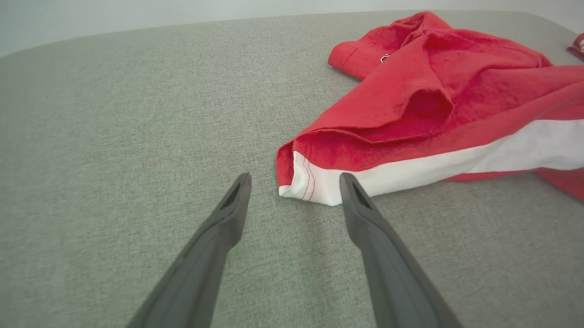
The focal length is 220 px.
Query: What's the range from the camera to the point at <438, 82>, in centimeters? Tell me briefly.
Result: Estimated at 15.8 cm.
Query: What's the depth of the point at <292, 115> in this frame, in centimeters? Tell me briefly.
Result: Maybe 18.3 cm.
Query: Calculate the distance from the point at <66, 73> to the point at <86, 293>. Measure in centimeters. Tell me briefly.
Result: Approximately 23.4 cm.
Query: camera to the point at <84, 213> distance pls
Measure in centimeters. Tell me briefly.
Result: That's 13.3 cm.
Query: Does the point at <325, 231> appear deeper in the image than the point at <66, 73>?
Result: no
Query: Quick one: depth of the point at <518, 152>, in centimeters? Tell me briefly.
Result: About 13.9 cm.
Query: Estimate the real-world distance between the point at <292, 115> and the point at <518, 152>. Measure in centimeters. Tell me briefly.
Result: They're about 15.7 cm apart.
